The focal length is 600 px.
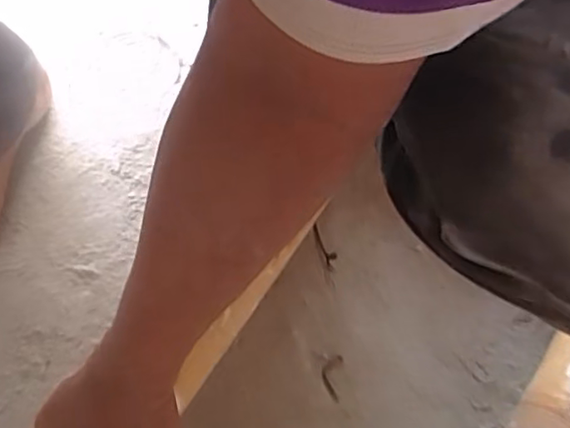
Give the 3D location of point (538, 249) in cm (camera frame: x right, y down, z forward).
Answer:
(10.0, 1.5, 27.4)

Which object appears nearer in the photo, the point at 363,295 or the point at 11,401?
the point at 11,401

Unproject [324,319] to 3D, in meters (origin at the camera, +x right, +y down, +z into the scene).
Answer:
(0.031, 0.099, 0.575)

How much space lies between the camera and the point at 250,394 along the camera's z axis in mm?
533

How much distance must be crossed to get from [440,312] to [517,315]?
6.9cm

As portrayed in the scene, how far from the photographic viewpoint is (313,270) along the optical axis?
0.597 metres

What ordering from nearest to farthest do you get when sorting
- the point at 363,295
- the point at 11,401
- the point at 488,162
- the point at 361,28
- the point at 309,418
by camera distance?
the point at 361,28
the point at 488,162
the point at 11,401
the point at 309,418
the point at 363,295

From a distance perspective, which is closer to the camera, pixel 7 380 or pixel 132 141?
pixel 7 380

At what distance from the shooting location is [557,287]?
0.274m

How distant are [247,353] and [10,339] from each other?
0.715 ft

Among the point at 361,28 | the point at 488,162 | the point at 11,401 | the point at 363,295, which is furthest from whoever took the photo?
the point at 363,295

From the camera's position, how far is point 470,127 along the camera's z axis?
0.287 metres

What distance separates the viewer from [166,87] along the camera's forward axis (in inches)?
25.61

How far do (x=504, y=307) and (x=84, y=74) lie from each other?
49.0 centimetres

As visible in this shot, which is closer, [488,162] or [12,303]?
[488,162]

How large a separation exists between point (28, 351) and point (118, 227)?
148 mm

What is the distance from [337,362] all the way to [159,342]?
25.4 cm

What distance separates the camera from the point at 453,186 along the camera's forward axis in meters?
0.297

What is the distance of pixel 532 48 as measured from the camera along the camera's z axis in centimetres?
27.2

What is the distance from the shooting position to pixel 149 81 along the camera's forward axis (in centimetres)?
65.1

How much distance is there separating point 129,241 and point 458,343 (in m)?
0.321

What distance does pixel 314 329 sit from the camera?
0.568 m

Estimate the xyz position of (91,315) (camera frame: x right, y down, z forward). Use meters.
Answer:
(-0.182, 0.095, 0.530)
